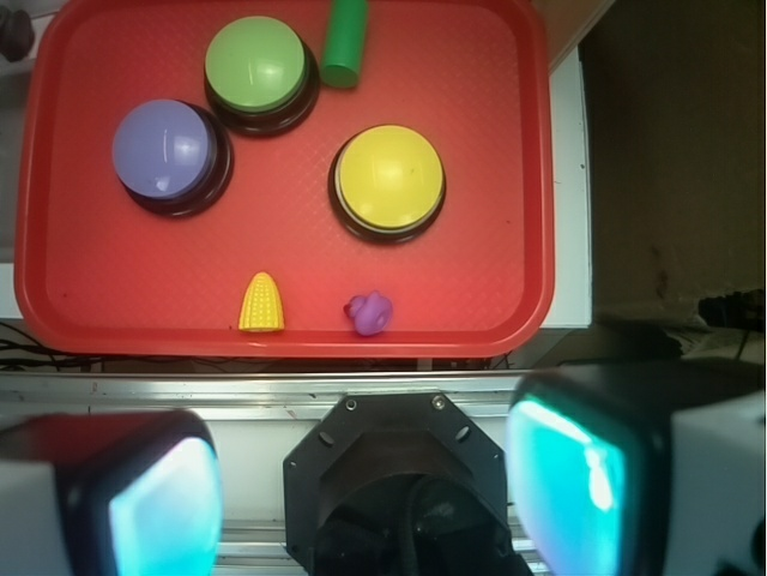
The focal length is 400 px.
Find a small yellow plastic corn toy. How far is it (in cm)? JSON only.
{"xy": [260, 303], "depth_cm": 27.4}
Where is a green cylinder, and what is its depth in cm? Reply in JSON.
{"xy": [344, 42], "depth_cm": 28.0}
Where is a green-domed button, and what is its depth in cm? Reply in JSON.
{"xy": [255, 67], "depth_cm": 26.7}
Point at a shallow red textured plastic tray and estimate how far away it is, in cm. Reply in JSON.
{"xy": [503, 155], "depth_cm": 30.8}
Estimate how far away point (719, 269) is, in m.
0.287
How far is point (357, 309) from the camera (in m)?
0.280
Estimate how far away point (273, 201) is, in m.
0.299
